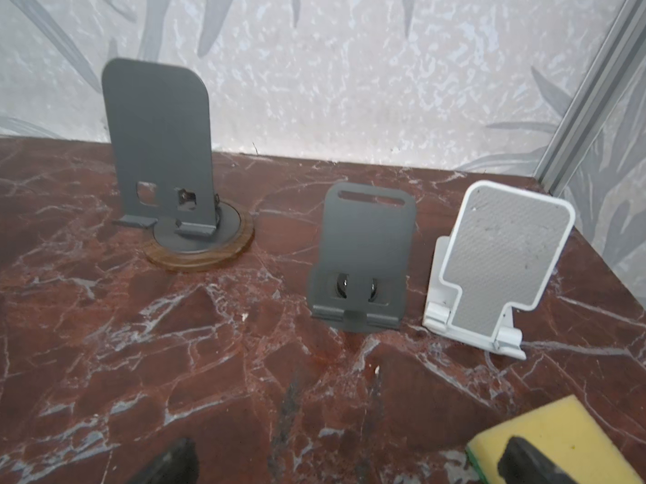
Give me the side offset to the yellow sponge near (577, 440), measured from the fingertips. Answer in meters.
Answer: For the yellow sponge near (577, 440): 0.13 meters to the right.
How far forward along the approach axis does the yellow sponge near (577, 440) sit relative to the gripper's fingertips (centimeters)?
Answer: Around 5 centimeters forward.
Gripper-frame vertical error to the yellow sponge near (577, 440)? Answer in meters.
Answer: The gripper's vertical error to the yellow sponge near (577, 440), expressed in its own frame, is 0.06 meters down.
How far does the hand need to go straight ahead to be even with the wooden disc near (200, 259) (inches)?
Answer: About 7 inches.
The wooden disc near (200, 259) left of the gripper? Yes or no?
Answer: yes
